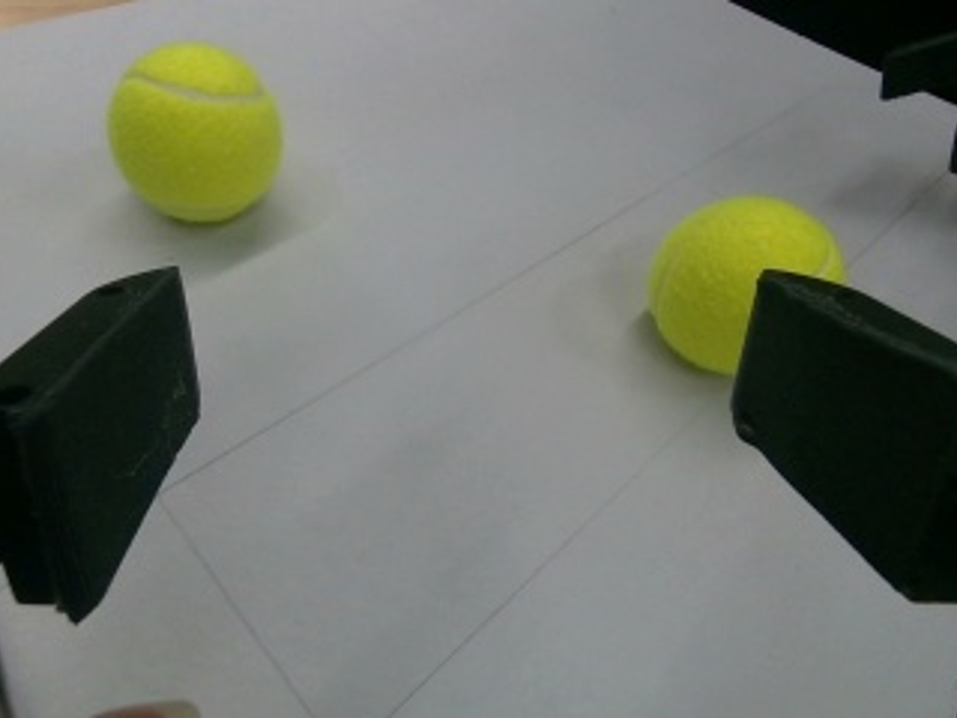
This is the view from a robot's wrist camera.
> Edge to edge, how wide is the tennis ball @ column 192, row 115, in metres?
roughly 0.062m
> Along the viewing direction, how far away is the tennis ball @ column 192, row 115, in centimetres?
Roughly 23.0cm from the viewpoint.
